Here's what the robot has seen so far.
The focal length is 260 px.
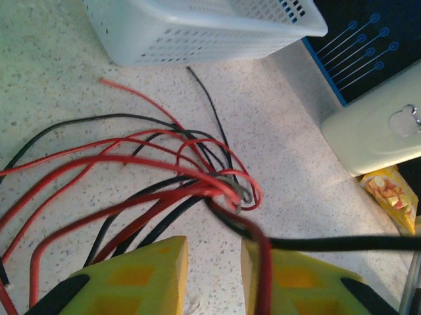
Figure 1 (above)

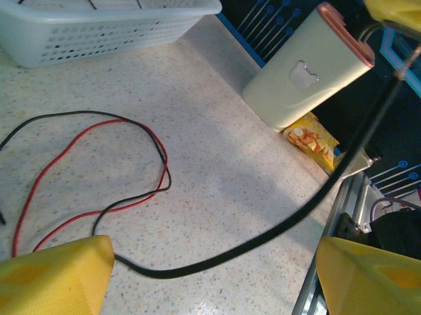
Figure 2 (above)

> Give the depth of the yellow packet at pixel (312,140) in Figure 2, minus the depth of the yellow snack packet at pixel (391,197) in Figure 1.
3.1 in
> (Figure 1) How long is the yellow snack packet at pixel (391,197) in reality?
4.3 in
